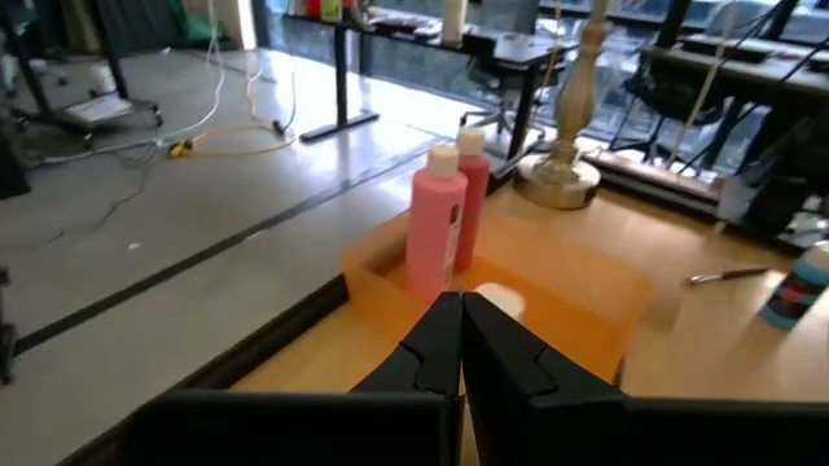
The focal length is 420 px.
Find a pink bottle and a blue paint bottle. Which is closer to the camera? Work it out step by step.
Pink bottle: at (438, 187), depth ≈ 36.6 cm
Blue paint bottle: at (798, 291), depth ≈ 43.2 cm
Compare the depths: 36.6 < 43.2
Answer: pink bottle
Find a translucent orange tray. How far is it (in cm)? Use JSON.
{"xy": [586, 291], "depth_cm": 44.2}
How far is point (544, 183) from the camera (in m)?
0.634
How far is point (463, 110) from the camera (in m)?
3.655
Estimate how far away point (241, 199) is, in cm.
217.5
